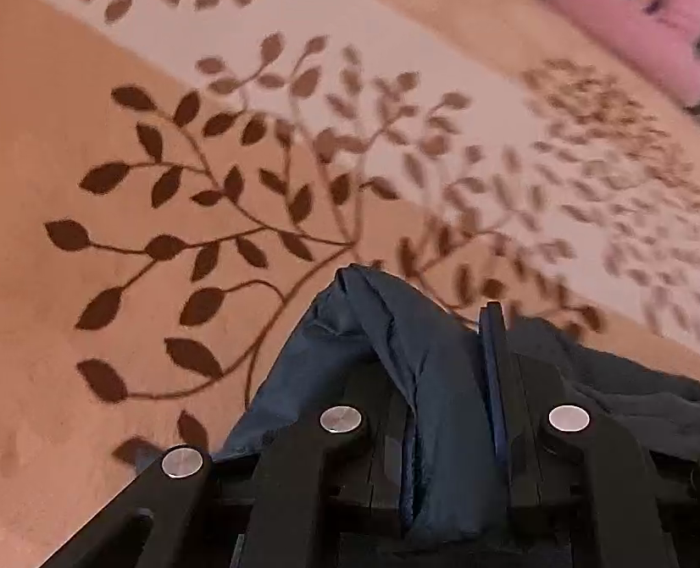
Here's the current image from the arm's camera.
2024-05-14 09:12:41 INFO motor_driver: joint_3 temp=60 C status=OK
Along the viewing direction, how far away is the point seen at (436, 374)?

Around 9.4 cm.

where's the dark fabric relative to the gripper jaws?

between the jaws

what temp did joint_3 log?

60 C

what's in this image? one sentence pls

A black gripper is holding a piece of dark blue-grey fabric over an orange and pale pink cloth printed with brown leafy branches.

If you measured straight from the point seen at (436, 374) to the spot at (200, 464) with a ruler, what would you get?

About 4.5 cm, straight-line.

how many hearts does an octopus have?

An octopus has three hearts.

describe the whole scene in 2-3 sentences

The view looks past black gripper jaws with round silver pins, with dark blue-grey fabric bunched up between them. Behind it is an orange cloth with a paler band and a print of brown branches and leaves. Something pink with dark marks shows in the top right corner.

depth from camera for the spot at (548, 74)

55.9 cm.

